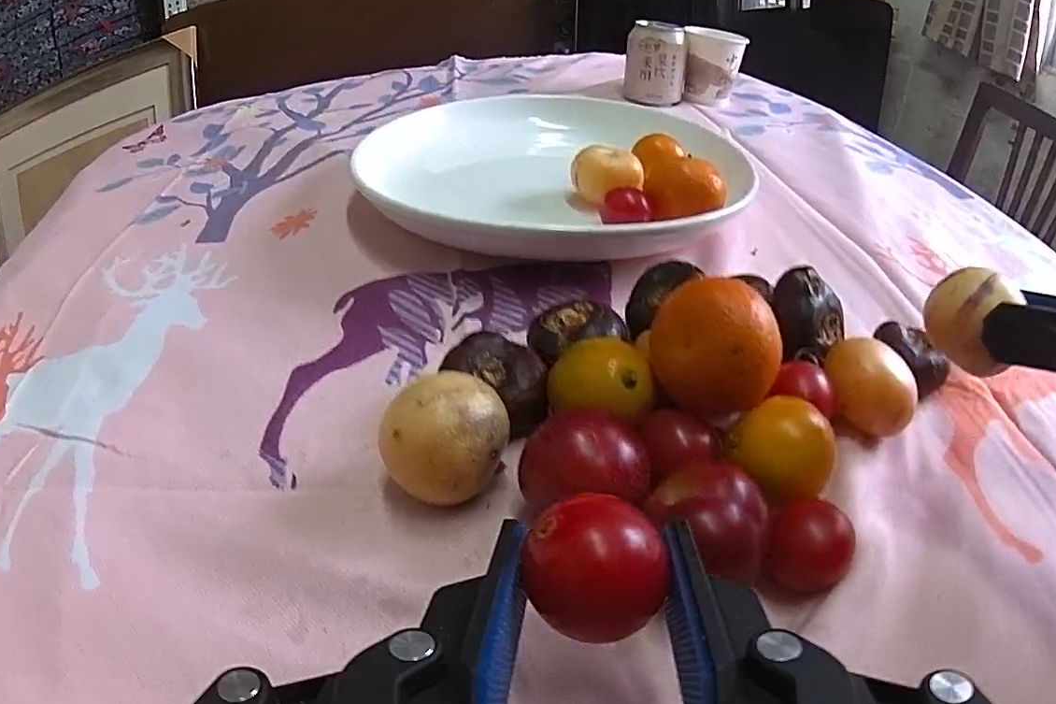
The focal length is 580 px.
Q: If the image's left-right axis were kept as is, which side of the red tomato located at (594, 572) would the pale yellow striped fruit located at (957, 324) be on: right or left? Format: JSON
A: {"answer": "right"}
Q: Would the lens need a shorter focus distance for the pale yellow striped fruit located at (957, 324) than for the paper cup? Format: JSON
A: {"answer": "yes"}
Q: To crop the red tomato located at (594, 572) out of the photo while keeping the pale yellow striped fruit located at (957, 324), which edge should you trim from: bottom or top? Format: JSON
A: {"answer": "bottom"}
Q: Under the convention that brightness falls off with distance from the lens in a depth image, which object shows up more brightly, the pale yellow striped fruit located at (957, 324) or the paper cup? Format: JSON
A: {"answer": "the pale yellow striped fruit"}
